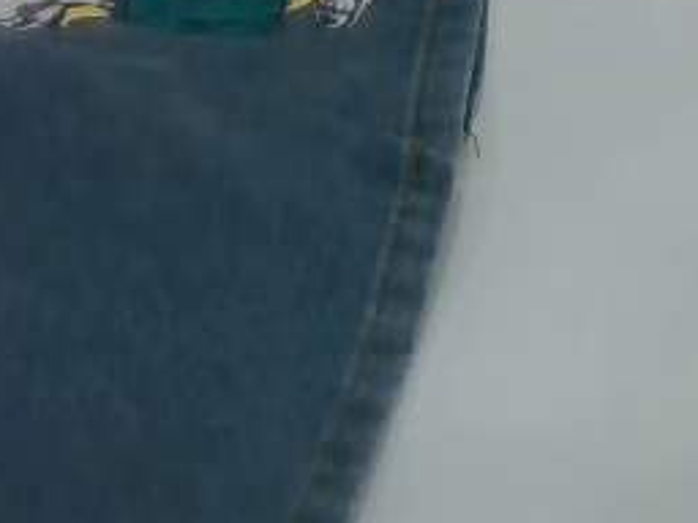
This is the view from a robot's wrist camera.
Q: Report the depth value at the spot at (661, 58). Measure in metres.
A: 0.568 m
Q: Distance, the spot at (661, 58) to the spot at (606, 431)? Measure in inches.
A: 6.1 in
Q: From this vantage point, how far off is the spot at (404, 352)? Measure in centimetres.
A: 49.6 cm
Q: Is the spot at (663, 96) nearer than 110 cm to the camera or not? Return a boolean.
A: True
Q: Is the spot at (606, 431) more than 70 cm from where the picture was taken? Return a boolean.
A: False
